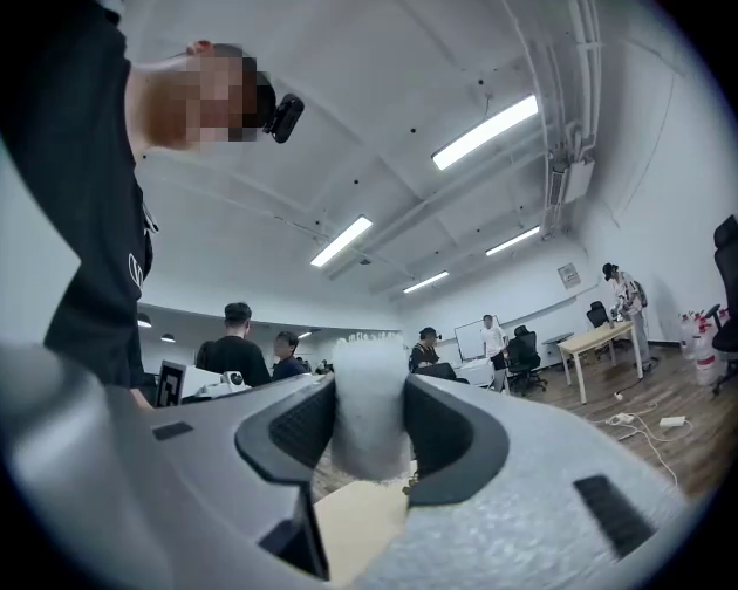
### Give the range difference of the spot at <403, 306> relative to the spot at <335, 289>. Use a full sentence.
Relative to the camera, the spot at <403, 306> is deeper than the spot at <335, 289> by 1.50 metres.

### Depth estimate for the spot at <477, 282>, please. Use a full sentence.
The distance from the camera to the spot at <477, 282> is 4.50 metres.

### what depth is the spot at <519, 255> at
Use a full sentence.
The spot at <519, 255> appears at a camera distance of 3.77 metres.

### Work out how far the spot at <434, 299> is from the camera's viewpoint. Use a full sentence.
In camera coordinates, the spot at <434, 299> has a depth of 5.34 metres.

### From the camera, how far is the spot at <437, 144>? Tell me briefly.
The depth of the spot at <437, 144> is 1.94 metres.

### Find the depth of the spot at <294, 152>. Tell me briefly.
The depth of the spot at <294, 152> is 1.88 metres.

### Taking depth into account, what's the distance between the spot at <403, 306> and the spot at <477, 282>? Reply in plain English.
Straight-line distance, the spot at <403, 306> to the spot at <477, 282>: 2.51 metres.

